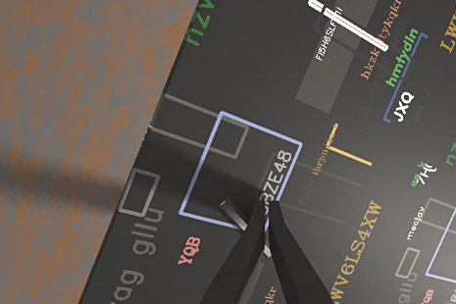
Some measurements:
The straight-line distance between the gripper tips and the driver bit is 0.02m.
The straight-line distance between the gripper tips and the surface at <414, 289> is 0.15m.
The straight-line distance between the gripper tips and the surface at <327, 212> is 0.04m.
